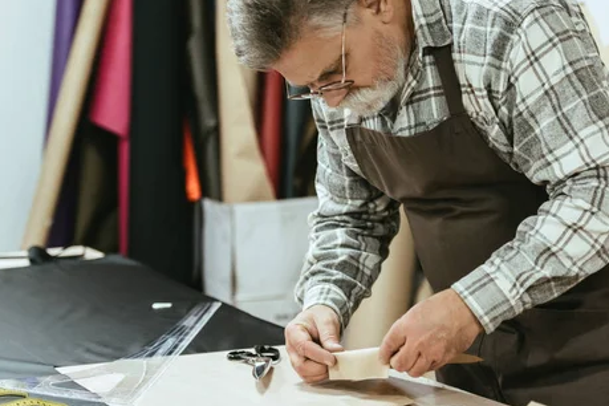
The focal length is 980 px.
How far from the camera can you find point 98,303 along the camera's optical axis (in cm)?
202

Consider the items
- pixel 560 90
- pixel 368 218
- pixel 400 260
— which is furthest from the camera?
pixel 400 260

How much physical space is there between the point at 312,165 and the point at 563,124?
2.06 meters

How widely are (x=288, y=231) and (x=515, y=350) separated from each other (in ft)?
5.77

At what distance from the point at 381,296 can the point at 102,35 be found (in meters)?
1.32

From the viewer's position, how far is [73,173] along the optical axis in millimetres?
3429

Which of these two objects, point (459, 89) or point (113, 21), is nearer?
point (459, 89)

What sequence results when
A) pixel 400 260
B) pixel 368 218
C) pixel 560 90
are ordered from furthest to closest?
pixel 400 260, pixel 368 218, pixel 560 90

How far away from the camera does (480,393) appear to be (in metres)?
1.65

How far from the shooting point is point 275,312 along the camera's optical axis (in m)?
3.31

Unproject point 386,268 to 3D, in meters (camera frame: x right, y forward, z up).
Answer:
(0.25, 3.01, -0.20)

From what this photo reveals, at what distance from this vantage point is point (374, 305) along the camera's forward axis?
3.04 m

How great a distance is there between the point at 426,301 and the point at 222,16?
82.0 inches

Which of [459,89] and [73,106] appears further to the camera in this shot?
[73,106]

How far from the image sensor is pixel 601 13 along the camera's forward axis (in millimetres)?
2402

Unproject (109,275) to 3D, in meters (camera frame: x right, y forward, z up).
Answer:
(-0.45, 2.25, -0.17)

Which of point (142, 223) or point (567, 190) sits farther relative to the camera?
point (142, 223)

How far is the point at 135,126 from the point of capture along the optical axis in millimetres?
3318

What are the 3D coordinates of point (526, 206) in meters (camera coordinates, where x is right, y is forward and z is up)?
(0.35, 1.53, -0.01)

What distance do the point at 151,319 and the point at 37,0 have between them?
192 centimetres

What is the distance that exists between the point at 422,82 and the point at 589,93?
27cm

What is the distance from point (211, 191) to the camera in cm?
339

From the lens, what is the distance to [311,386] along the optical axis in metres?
1.47
